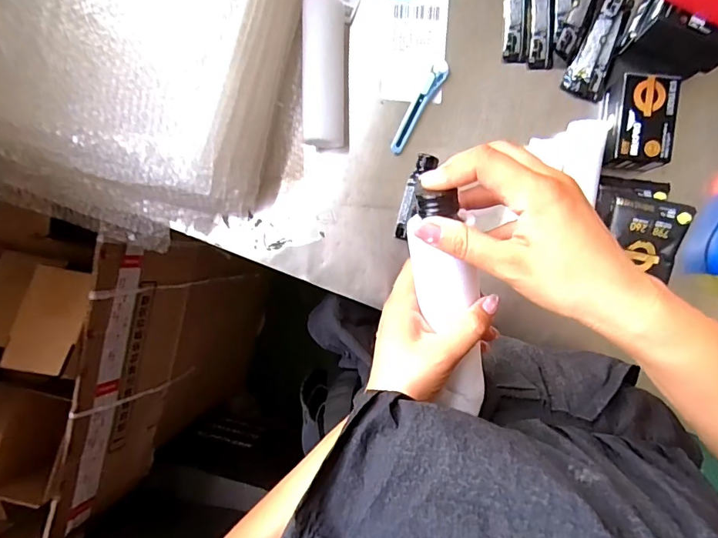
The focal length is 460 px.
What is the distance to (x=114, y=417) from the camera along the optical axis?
743 mm

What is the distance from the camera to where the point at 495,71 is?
591mm

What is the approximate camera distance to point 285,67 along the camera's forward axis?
591mm

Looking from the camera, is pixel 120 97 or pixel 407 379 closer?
pixel 407 379

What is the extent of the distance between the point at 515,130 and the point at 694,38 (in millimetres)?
205

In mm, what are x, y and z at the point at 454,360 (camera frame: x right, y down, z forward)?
(65, 62, 298)

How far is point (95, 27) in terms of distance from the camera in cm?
54.0

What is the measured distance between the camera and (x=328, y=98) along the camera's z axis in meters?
0.575

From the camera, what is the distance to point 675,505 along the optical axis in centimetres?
20.7

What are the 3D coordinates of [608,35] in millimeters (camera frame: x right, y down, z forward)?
(314, -292, 564)

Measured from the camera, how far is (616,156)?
20.54 inches

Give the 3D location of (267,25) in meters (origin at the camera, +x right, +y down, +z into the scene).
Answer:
(-0.100, -0.274, 0.544)

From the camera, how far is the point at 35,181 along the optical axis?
2.107 feet

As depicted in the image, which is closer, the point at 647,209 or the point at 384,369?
the point at 384,369

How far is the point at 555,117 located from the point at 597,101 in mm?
57

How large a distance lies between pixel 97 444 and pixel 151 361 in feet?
0.477

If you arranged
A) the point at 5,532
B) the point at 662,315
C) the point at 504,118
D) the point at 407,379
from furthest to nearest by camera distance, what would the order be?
the point at 5,532
the point at 504,118
the point at 407,379
the point at 662,315

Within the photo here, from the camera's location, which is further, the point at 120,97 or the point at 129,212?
the point at 129,212

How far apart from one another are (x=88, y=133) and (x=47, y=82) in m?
0.073

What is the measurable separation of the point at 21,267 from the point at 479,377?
0.721 m

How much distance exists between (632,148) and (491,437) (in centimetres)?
44.6

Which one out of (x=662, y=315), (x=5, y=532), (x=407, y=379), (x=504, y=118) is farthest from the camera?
(x=5, y=532)

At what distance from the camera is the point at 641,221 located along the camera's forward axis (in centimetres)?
52.9
